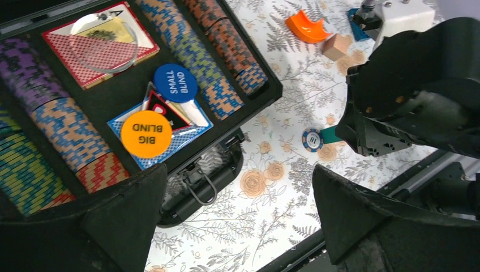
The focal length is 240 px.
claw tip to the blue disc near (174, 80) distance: 16 cm
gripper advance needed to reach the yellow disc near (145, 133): 8 cm
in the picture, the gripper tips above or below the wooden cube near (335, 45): below
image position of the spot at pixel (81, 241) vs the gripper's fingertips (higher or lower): lower
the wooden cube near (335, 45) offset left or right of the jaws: right 17 cm
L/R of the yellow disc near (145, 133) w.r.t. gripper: left
